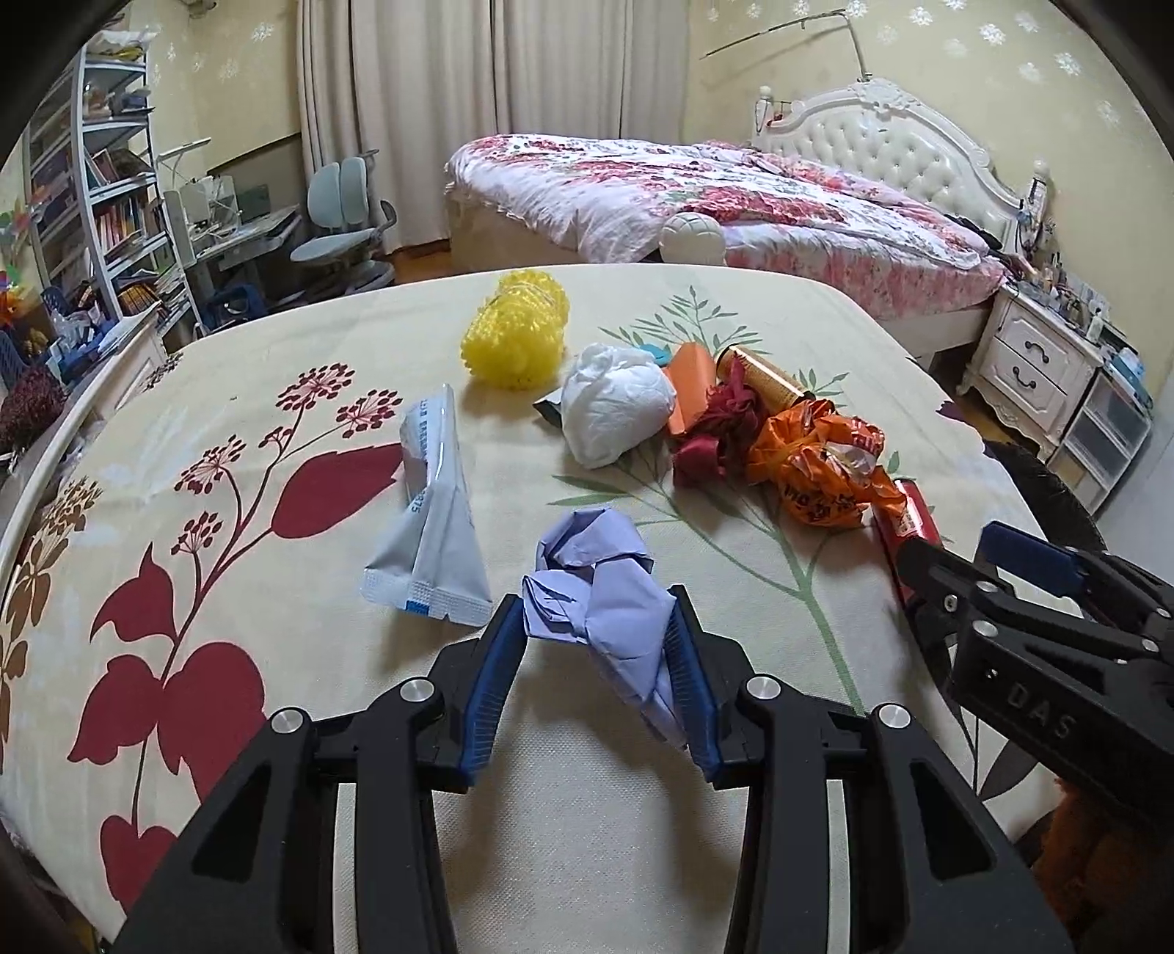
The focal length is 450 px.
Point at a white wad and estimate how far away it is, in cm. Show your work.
Position in the image: (617, 415)
Edge pixels: (578, 355), (638, 444)
Size in the image = sqrt((638 - 578)**2 + (444 - 355)**2) = 107 px
True size ~ 4.4 cm
Distance = focal length * true size / size in the image = 450 * 4.4 / 107 = 18.5 cm
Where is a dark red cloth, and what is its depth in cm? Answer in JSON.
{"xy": [716, 434], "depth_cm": 16.7}
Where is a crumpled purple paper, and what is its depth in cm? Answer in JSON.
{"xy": [595, 588], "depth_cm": 11.4}
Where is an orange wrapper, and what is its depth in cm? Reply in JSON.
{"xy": [822, 470], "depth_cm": 14.7}
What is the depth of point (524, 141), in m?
1.495
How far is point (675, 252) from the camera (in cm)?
54.3
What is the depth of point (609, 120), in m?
2.206
